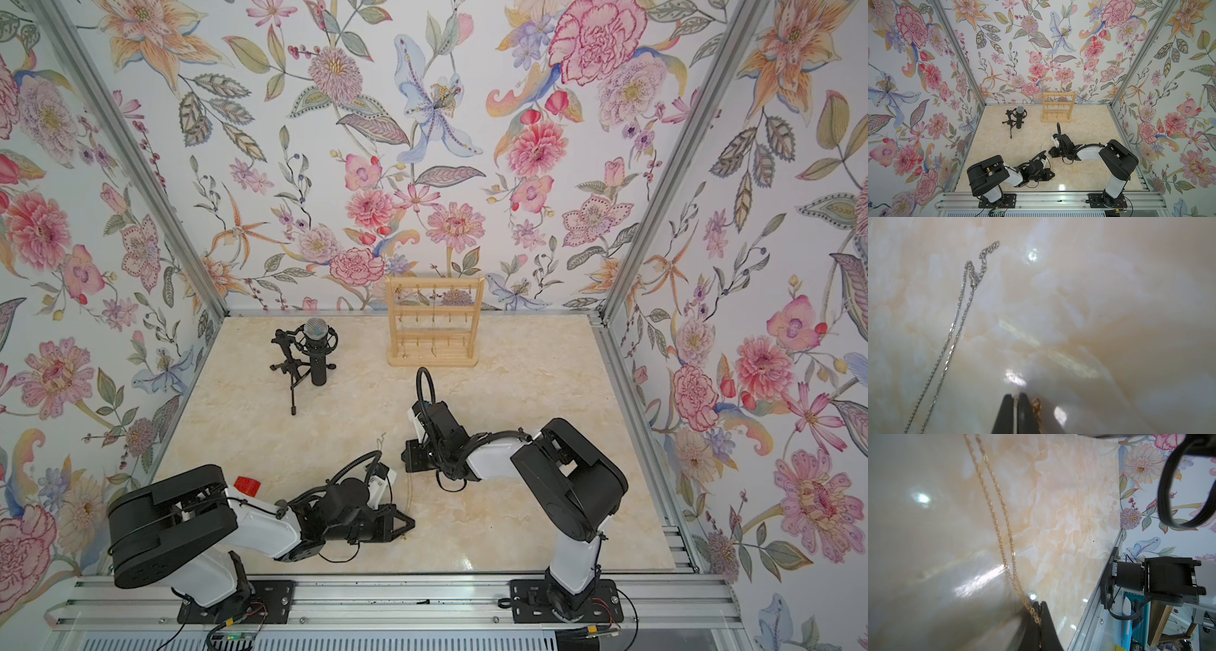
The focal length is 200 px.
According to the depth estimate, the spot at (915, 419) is 0.145 metres from the camera.
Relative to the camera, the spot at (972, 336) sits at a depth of 0.118 metres.
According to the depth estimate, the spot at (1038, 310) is 0.099 metres from the camera.
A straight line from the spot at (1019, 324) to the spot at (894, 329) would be 0.124 metres long.
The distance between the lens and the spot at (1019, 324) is 0.104 metres.
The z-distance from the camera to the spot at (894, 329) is 0.156 metres.
